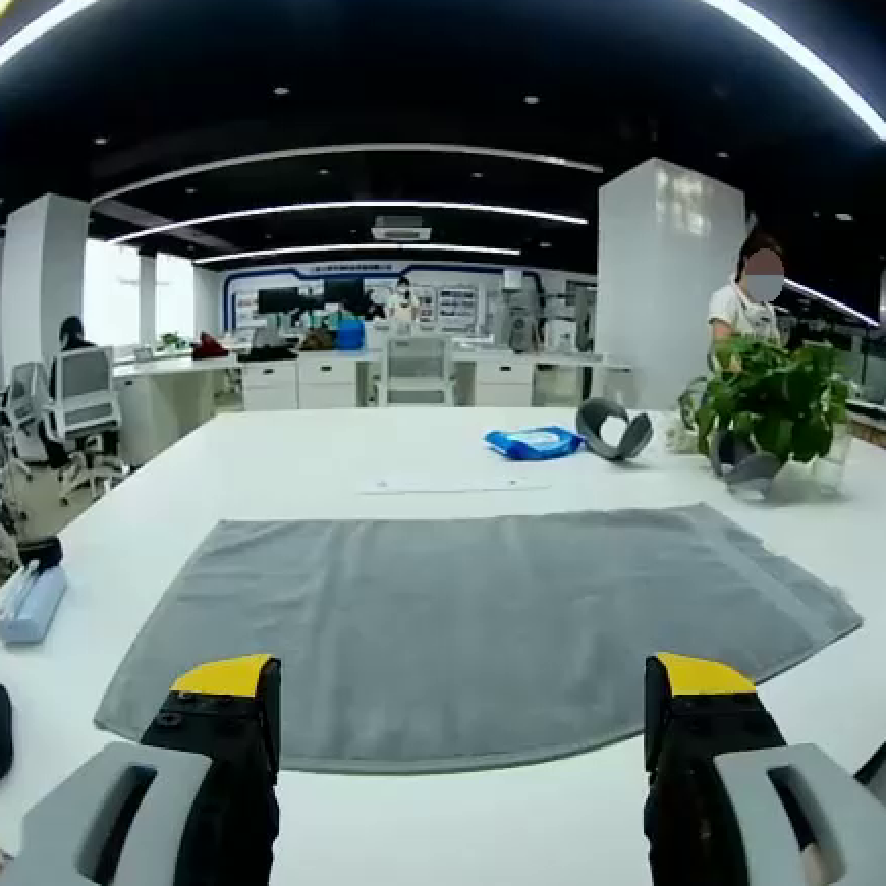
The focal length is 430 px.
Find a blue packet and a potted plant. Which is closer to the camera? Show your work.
Blue packet: pixel (538, 443), depth ≈ 82.2 cm
Potted plant: pixel (768, 398), depth ≈ 66.6 cm
Comparison: 66.6 < 82.2
Closer: potted plant
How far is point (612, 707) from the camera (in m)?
0.260
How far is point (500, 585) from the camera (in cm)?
41.0
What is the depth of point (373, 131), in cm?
291.3
